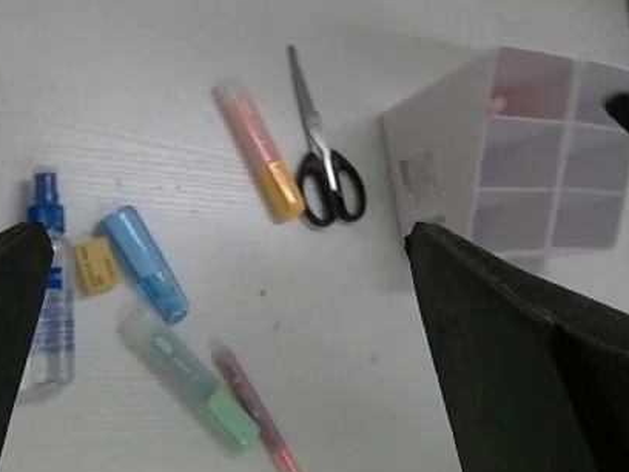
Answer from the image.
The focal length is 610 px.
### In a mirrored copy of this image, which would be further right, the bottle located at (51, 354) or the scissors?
the bottle

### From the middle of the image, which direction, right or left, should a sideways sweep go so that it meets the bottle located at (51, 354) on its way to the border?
left

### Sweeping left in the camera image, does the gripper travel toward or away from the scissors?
away from

